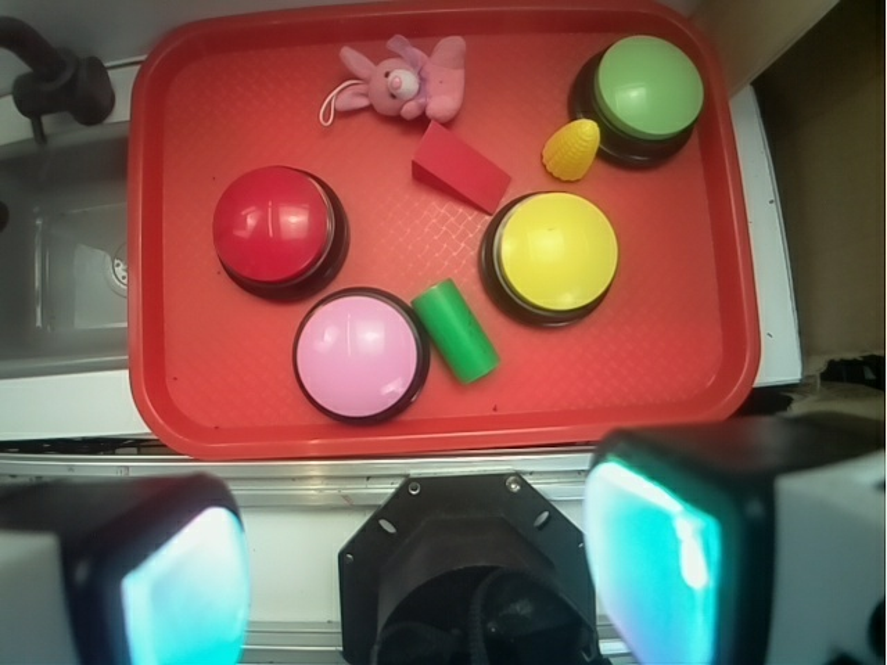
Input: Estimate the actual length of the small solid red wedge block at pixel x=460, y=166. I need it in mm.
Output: 64 millimeters end to end.
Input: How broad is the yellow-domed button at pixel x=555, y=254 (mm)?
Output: I'd say 72 millimeters.
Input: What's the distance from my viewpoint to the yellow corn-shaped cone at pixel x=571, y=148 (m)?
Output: Roughly 0.277 meters.
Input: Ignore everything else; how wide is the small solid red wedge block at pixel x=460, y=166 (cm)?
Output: That'd be about 3.2 centimeters.
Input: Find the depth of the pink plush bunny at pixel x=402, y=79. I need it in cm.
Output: Estimated at 28.0 centimeters.
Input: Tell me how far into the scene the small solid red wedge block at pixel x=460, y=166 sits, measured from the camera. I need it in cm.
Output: Maybe 29.2 centimeters.
